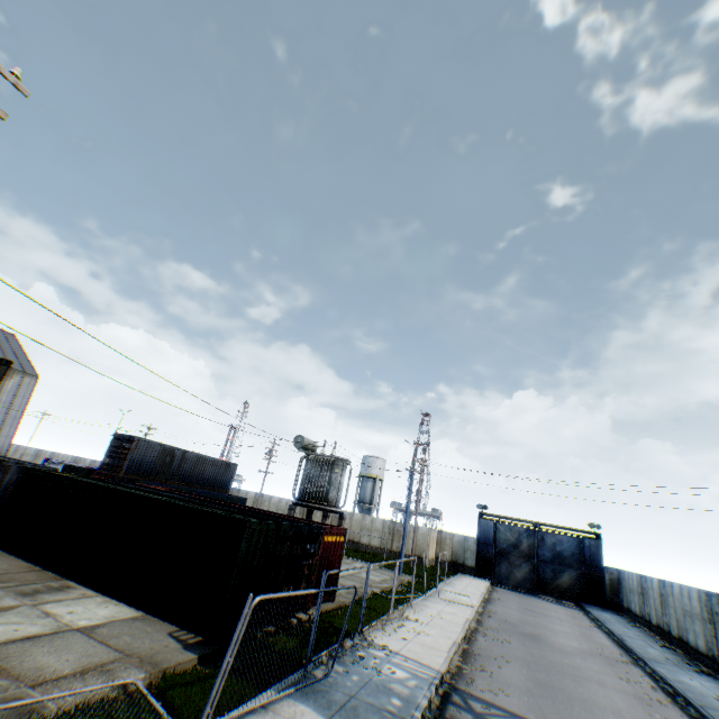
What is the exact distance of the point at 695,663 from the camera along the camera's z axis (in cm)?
1781

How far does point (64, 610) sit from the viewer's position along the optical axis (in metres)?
9.68

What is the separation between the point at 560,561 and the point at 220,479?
33.8 m

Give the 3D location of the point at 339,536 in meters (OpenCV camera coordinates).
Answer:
(-0.91, 8.15, 16.56)

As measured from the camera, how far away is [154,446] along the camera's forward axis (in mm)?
28969

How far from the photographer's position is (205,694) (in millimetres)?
7148

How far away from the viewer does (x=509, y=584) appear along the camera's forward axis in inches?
1382

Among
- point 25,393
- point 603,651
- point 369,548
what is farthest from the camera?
point 25,393

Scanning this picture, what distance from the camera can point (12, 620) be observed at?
8.58 m

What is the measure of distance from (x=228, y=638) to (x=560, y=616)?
81.5ft

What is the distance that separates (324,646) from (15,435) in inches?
1835

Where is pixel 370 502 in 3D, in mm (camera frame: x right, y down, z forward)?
(1713, 22985, 57688)

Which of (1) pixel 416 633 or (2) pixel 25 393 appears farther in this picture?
(2) pixel 25 393

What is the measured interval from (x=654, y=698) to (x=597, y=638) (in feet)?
29.2

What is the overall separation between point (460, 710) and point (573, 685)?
20.3 ft

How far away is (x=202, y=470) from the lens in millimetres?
33500

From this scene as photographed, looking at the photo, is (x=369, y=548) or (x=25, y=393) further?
(x=25, y=393)

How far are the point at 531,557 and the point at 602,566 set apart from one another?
5898 mm

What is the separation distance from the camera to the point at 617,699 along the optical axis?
11.8 metres

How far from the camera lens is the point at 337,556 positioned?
1634 centimetres

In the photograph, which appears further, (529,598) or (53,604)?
(529,598)

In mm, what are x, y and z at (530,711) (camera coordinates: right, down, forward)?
(4617, 9491, 9688)

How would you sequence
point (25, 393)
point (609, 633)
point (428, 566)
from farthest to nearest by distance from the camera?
point (25, 393) > point (428, 566) > point (609, 633)
